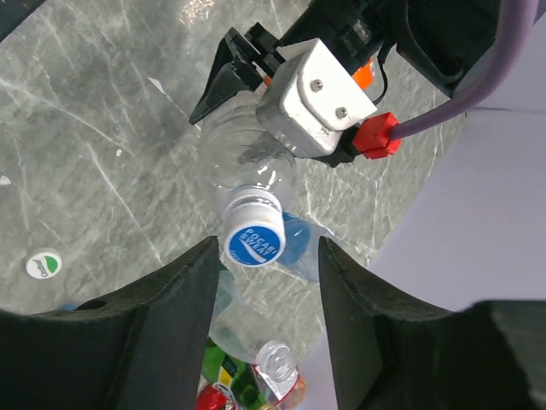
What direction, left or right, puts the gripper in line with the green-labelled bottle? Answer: Left.
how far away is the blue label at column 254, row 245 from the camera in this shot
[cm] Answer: 15.8 cm.
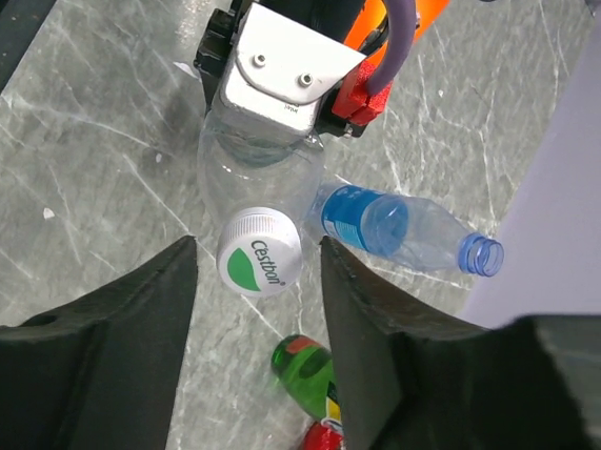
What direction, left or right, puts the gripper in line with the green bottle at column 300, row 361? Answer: Right.
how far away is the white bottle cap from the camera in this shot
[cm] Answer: 14.9 cm.
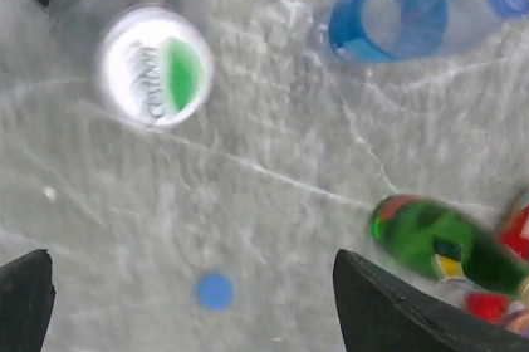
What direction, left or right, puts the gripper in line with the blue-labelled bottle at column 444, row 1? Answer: Right.
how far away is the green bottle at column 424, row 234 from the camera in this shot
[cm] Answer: 40.6 cm.
